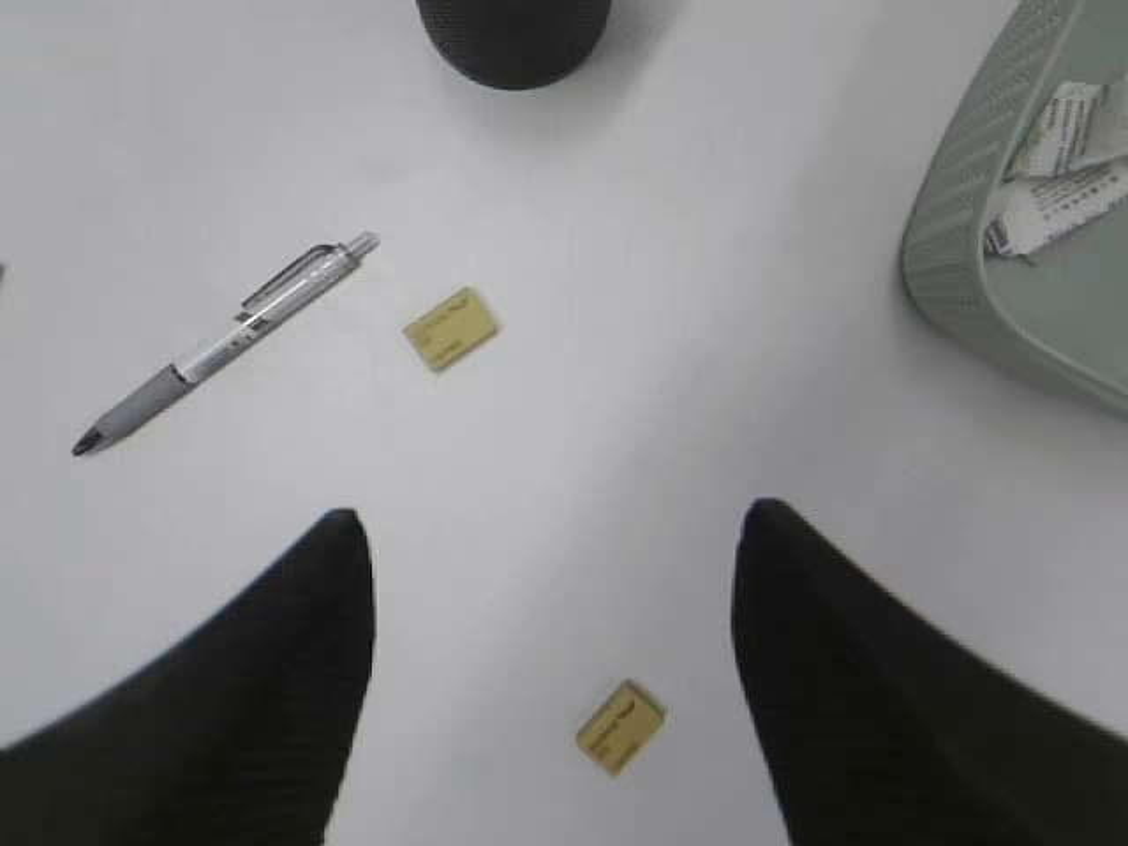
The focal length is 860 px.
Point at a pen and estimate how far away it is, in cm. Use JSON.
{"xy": [311, 274], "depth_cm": 34.6}
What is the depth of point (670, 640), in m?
0.37
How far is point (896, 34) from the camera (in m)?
0.35
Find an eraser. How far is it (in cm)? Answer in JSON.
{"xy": [460, 325], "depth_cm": 34.5}
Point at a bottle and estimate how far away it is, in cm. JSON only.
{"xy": [512, 44], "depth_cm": 31.4}
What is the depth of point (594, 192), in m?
0.35
